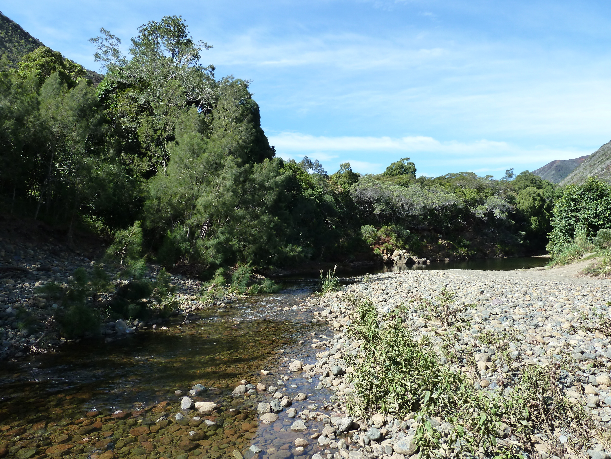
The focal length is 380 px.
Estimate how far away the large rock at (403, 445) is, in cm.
409.8
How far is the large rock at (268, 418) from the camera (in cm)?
513.7
